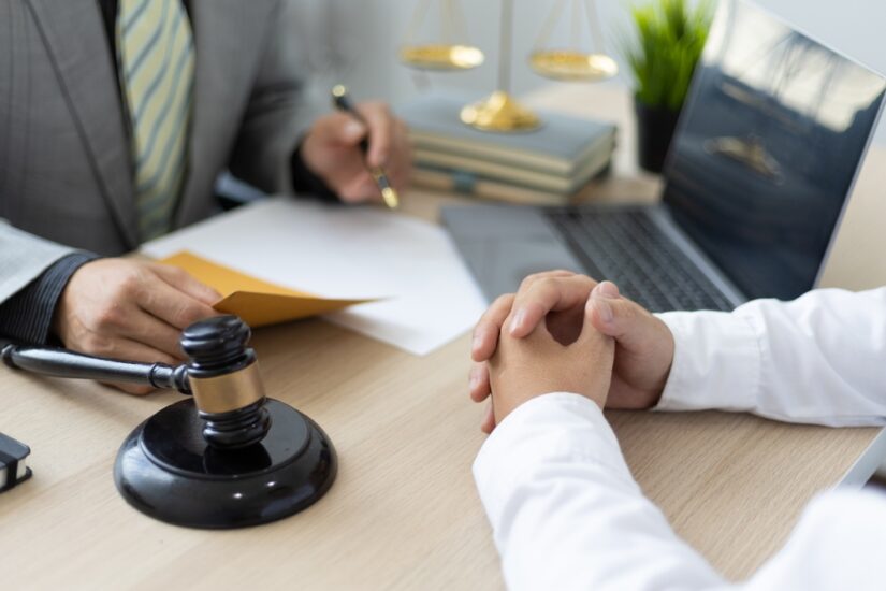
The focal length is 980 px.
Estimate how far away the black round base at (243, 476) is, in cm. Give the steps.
Opposite edges: (114, 463), (337, 463)
Real size ~ 16.3 cm
Size in pixels = 337 - 114 = 223 px
Distance = focal length * real size / size in pixels = 980 * 16.3 / 223 = 71.6 cm
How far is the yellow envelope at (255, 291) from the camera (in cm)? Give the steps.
Opposite edges: (164, 257), (357, 305)
Real size ~ 19.3 cm
Size in pixels = sqrt((357 - 164)**2 + (305 - 257)**2) = 199 px
Distance = focal length * real size / size in pixels = 980 * 19.3 / 199 = 95.0 cm
